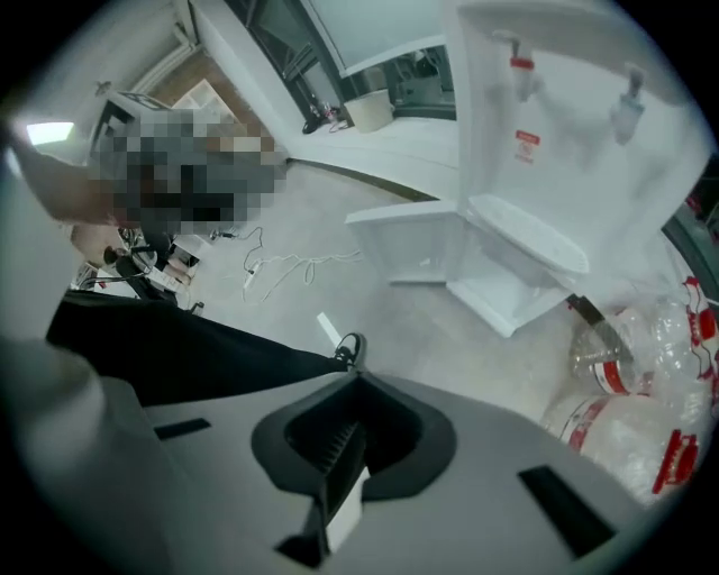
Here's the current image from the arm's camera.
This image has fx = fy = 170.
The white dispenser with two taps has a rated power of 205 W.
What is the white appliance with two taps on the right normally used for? Dispensing drinking water
Tell me the distance from the viewpoint to the point at (334, 140). Report lengths in centimeters. Answer in a sentence. The point at (334, 140) sits about 104.9 centimetres away.
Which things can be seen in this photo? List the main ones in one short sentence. The photo shows a water dispenser, large clear plastic bottles, a white cable on the floor, a window, a pale bin-like container on the ledge, and a person's leg and shoe.
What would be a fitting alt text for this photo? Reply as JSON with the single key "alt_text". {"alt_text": "Fisheye view of a room with a white water dispenser, its lower door open, beside large clear plastic bottles, with a person's leg and a cable on the grey floor."}
For my depth test, please say which of the point at (263, 220) and the point at (449, 148) is the farther object. Answer in a sentence. The point at (263, 220) lies farther out.
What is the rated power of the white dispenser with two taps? The white dispenser has a rated power of 205 W.
At what distance from the camera does the point at (292, 169) appear? Report lengths in centimeters. Tell me briefly. 203.7 centimetres.
Compute the depth of the door @ (404, 247) in camera coordinates. Report lengths in centimeters. Tell me briefly. Around 49.9 centimetres.
